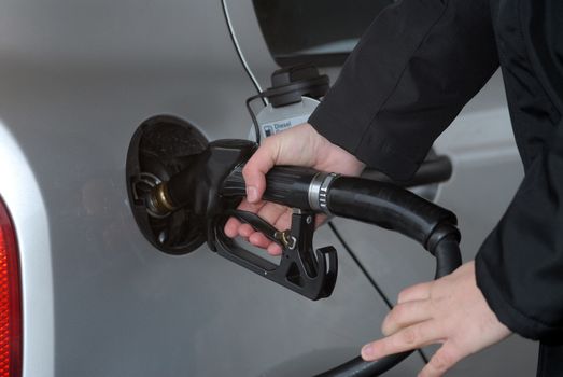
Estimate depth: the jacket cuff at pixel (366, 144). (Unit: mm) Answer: 1545 mm
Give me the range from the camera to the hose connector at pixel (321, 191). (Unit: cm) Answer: 139.8 cm
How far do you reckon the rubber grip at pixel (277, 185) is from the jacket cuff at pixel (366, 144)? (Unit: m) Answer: 0.143 m
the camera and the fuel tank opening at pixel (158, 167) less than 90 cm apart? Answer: no
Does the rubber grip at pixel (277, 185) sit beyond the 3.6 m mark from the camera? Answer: no
